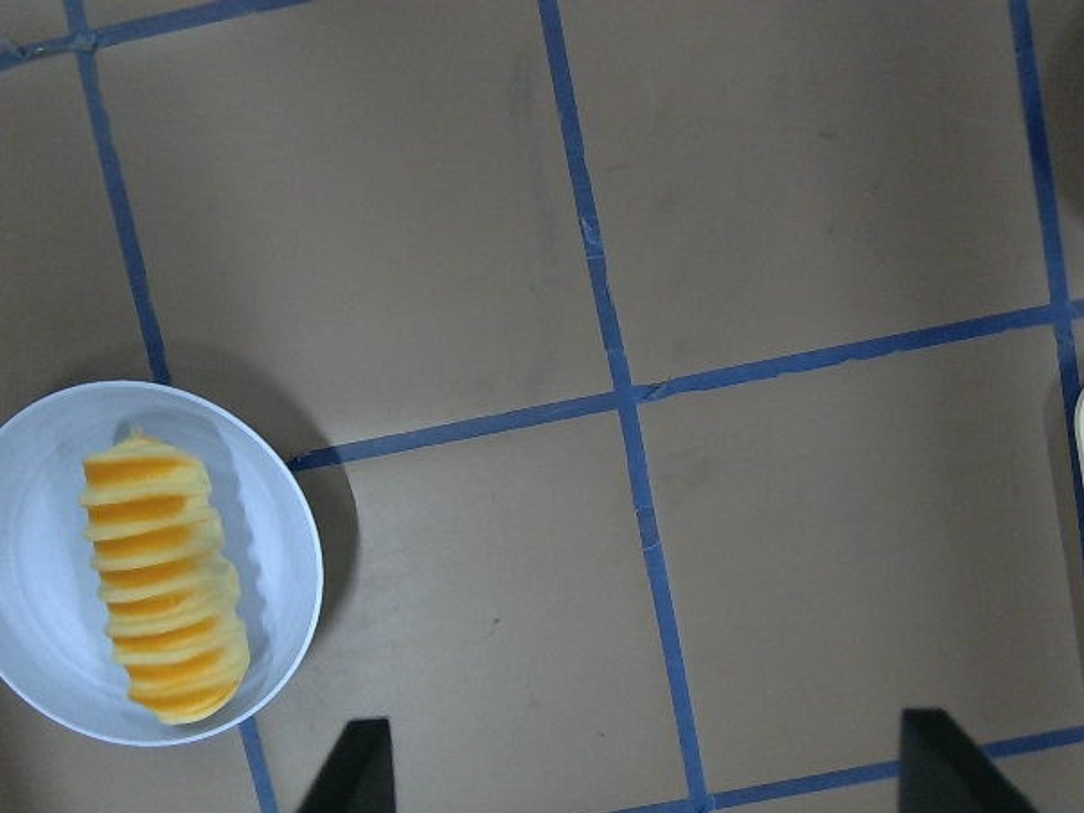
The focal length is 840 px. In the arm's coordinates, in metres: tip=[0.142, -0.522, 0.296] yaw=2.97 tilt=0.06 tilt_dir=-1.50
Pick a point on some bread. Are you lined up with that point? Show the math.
Bread: at (160, 581)
Going straight down, the gripper lands at: (610, 506)
Gap right in the picture ≈ -0.230 m
Gap up in the picture ≈ -0.029 m
Picture right, in the arm's axes = (cos(yaw), sin(yaw)) = (cos(2.97), sin(2.97)) = (-0.985, 0.171)
Picture up, in the arm's axes = (-sin(yaw), cos(yaw)) = (-0.171, -0.985)
Move = gap right · picture right + gap up · picture up = -0.230 · (-0.985, 0.171) + (-0.029) · (-0.171, -0.985) = (0.232, -0.011) m
Target = tip + move = (0.142, -0.522) + (0.232, -0.011) = (0.374, -0.533) m
Length of the move = √(0.232² + (-0.011)²) = 0.232 m
Lined up (within 0.02 m)? 0.232 ≥ 0.02, so no
